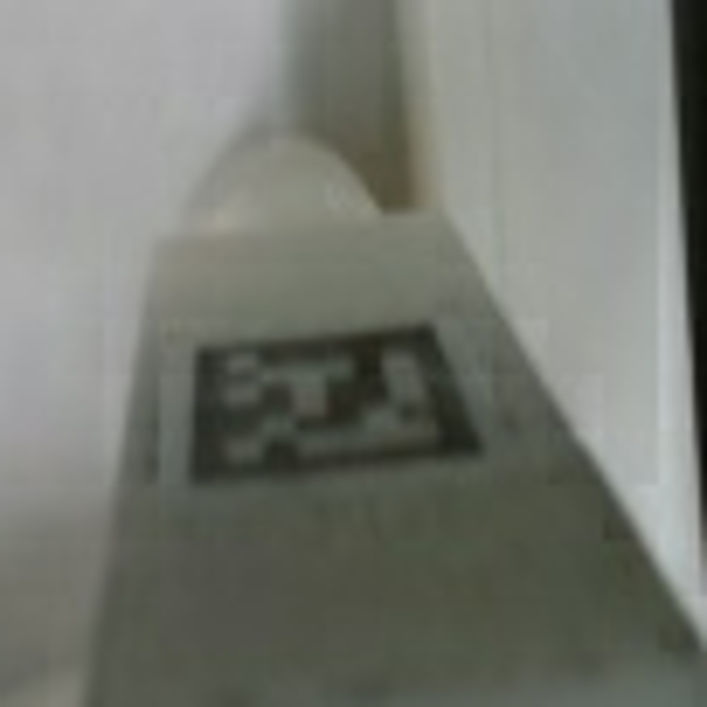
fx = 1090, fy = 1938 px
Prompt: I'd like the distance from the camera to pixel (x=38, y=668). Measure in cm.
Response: 15.2 cm

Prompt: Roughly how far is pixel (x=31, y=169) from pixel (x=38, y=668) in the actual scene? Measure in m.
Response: 0.040 m

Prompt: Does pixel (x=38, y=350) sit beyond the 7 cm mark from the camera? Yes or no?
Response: yes

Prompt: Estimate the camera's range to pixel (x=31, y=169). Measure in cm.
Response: 14.4 cm

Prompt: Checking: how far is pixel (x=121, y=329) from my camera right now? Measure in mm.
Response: 149 mm

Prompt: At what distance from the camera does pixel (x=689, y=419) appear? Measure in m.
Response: 0.134 m

